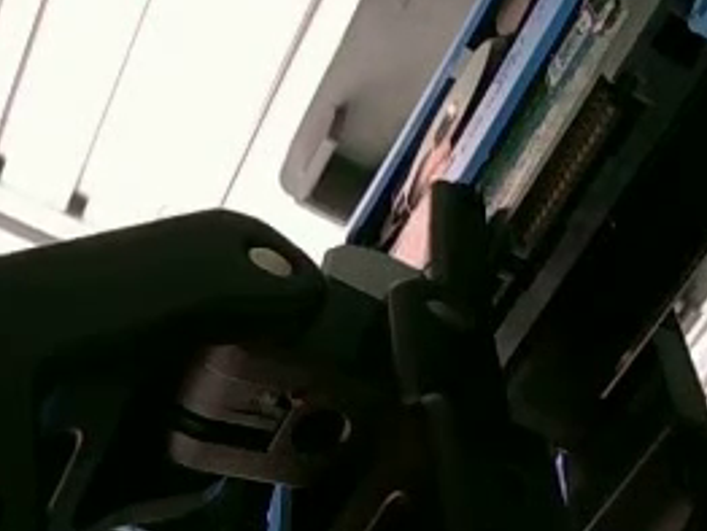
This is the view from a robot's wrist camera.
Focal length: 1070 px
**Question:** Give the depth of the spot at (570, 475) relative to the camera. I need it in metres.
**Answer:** Close to 0.134 m.

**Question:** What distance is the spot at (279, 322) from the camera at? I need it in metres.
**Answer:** It's roughly 0.107 m from the lens.

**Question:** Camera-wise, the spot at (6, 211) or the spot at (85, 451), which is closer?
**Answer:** That would be the spot at (85, 451).

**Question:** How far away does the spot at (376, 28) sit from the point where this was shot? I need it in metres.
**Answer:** It's roughly 0.466 m from the lens.

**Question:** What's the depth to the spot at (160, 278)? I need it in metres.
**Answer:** I'd say 0.102 m.

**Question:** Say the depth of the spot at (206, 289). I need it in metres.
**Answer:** Looks like 0.103 m.

